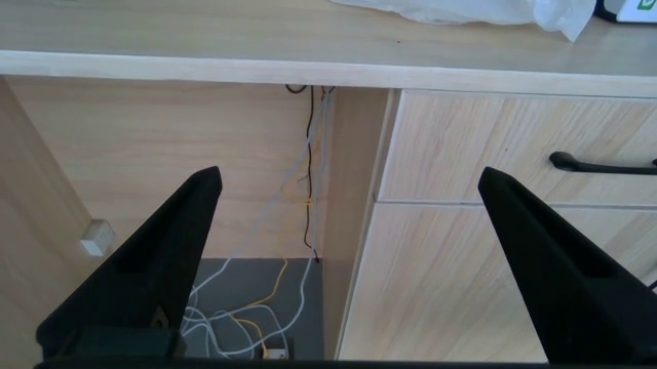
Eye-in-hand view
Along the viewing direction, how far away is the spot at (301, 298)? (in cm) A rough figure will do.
Looks like 115 cm.
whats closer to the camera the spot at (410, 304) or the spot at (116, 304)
It's the spot at (116, 304).
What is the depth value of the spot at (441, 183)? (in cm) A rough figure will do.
The depth is 32 cm.
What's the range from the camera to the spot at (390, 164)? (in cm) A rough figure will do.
30 cm or so.
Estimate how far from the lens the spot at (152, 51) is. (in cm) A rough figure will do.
23 cm, roughly.
